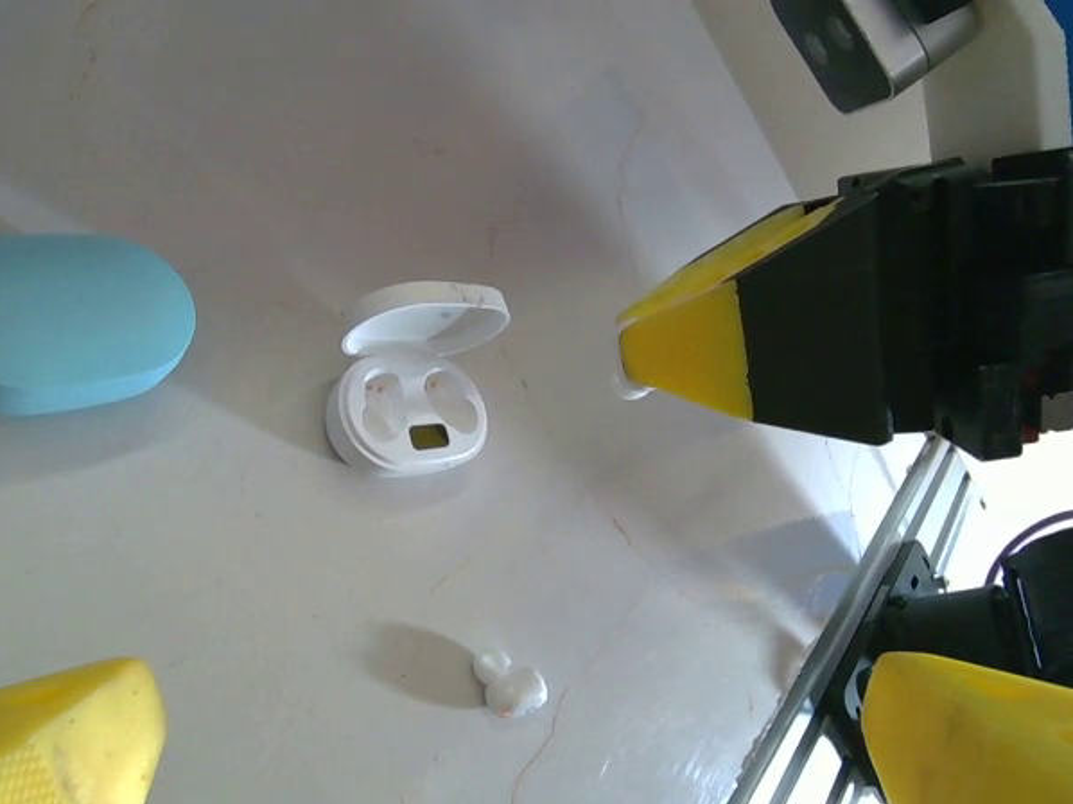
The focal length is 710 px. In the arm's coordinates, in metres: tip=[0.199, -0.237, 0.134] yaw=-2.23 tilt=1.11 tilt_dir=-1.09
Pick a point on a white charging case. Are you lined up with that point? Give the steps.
White charging case: at (404, 411)
Spot straight below the gripper: (202, 751)
Error right in the picture ≈ 0.039 m
Error up in the picture ≈ 0.103 m
Picture right, in the arm's axes = (cos(yaw), sin(yaw)) = (cos(-2.23), sin(-2.23)) = (-0.612, -0.790)
Picture up, in the arm's axes = (-sin(yaw), cos(yaw)) = (0.790, -0.612)
Move = error right · picture right + error up · picture up = 0.039 · (-0.612, -0.790) + 0.103 · (0.790, -0.612) = (0.058, -0.094) m
Goal = tip + move = (0.199, -0.237) + (0.058, -0.094) = (0.257, -0.331) m
Distance to move = √(0.058² + (-0.094)²) = 0.110 m
Lined up (within 0.02 m)? 0.110 ≥ 0.02, so no
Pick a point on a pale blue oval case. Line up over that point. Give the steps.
Pale blue oval case: at (42, 323)
Spot straight below the gripper: (202, 751)
Error right in the picture ≈ -0.063 m
Error up in the picture ≈ 0.086 m
Picture right, in the arm's axes = (cos(yaw), sin(yaw)) = (cos(-2.23), sin(-2.23)) = (-0.612, -0.790)
Picture up, in the arm's axes = (-sin(yaw), cos(yaw)) = (0.790, -0.612)
Move = error right · picture right + error up · picture up = -0.063 · (-0.612, -0.790) + 0.086 · (0.790, -0.612) = (0.106, -0.003) m
Goal = tip + move = (0.199, -0.237) + (0.106, -0.003) = (0.305, -0.240) m
Distance to move = √(0.106² + (-0.003)²) = 0.106 m
Already lined up (within 0.02 m)? 0.106 ≥ 0.02, so no
